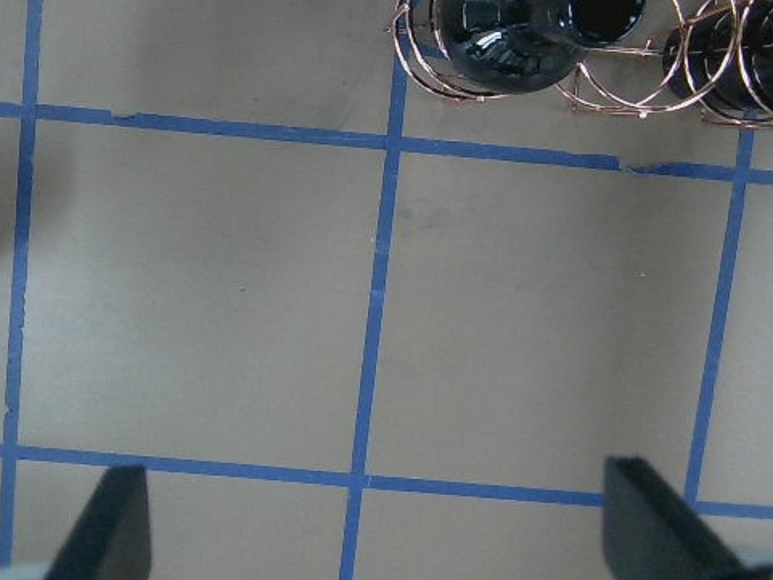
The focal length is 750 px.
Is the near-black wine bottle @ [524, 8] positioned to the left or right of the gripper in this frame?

Right, no doubt.

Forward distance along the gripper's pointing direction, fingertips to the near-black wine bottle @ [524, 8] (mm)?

Around 140 millimeters forward.

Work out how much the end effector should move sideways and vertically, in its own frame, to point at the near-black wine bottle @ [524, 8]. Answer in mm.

You'd move 68 millimeters right and 117 millimeters up.

